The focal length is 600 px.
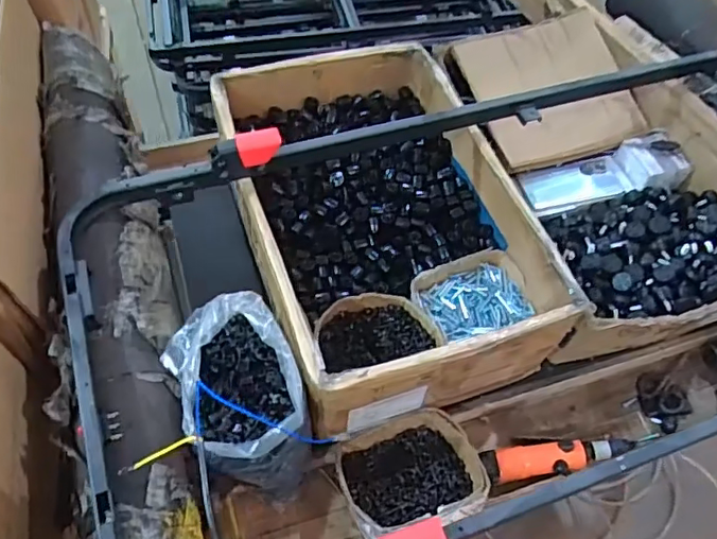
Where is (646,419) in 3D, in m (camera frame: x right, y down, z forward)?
(0.415, 0.217, 0.867)

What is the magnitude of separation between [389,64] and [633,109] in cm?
41.8

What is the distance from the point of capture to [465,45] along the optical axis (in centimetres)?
103.7

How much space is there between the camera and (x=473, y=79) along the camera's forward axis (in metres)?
1.021

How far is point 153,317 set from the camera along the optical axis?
0.667m

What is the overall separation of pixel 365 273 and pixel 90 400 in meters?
0.430

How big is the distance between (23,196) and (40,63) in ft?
0.877

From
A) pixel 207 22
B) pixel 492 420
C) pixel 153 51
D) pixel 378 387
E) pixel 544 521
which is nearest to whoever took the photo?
pixel 378 387

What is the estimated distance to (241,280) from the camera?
99.8 cm

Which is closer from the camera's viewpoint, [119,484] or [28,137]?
[119,484]

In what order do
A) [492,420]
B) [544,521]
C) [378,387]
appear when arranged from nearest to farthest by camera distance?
[378,387]
[492,420]
[544,521]

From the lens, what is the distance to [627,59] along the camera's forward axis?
102.0cm

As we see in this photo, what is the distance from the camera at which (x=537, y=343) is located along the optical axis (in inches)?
28.68

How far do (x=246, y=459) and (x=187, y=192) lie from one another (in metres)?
0.327

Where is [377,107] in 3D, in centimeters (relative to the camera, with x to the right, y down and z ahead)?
(3.1, -26.8, 99.7)

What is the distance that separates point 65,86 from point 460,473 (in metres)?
0.745

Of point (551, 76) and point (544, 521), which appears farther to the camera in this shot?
point (544, 521)

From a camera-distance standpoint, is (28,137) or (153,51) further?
(153,51)

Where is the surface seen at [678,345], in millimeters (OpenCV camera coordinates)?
(467, 111, 877)

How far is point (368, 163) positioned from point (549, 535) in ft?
2.978

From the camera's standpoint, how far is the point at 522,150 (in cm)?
96.8

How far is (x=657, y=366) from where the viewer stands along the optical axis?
0.912 metres

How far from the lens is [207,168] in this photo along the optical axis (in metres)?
0.729
